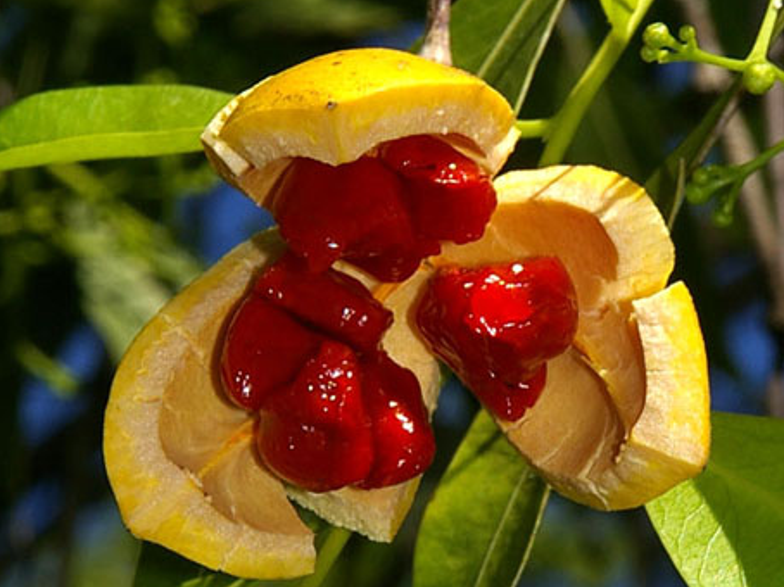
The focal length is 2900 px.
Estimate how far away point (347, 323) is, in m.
0.189
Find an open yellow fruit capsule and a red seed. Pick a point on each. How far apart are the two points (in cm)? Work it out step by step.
Open yellow fruit capsule: at (394, 318), depth ≈ 19.7 cm
Red seed: at (499, 327), depth ≈ 18.7 cm
Gap in the image plane ≈ 0.8 cm
Depth gap = 19.7 - 18.7 = 1.0 cm
Straight-line distance = √(gap in the image plane² + depth gap²) = √(0.8² + 1.0²) = 1.3 cm
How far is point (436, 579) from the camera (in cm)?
20.2
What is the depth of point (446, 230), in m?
0.187
